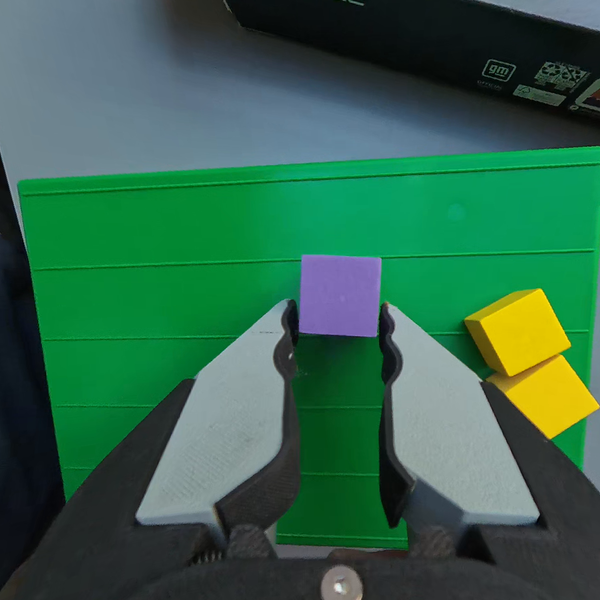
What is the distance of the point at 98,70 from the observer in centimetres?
29.6

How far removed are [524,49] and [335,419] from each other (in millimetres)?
213

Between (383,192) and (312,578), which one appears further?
(383,192)

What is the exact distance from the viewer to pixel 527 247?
14.7cm

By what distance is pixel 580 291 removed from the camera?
0.143 metres

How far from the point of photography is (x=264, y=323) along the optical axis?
0.121m

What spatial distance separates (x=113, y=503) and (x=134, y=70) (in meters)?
0.310

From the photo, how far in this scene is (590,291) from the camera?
0.465ft

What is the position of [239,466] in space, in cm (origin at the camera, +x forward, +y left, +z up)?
(6.9, 1.2, -3.4)

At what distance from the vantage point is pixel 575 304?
14.3 cm

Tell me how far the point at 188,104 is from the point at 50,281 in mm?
164

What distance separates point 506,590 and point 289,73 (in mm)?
299

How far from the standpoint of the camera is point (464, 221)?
0.499 feet

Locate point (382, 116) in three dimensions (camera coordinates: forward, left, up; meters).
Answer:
(0.256, -0.059, 0.122)

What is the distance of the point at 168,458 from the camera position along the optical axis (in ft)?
0.239

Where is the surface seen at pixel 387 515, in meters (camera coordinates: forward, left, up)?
(0.075, -0.020, -0.050)

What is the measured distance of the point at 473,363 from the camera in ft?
0.498

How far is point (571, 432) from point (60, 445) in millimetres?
255

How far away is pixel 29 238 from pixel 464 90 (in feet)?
0.875
